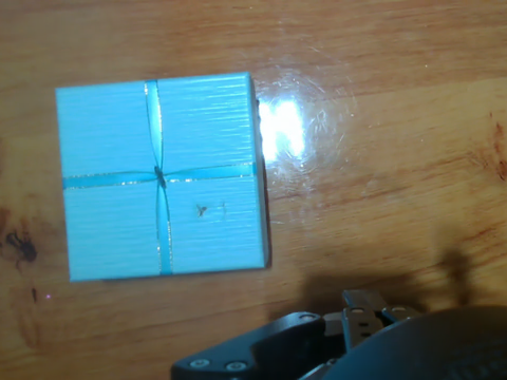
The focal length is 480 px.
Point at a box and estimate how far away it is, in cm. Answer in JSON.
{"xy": [163, 172], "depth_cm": 36.5}
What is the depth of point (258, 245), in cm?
36.3
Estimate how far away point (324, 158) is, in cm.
43.8
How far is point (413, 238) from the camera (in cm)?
43.5
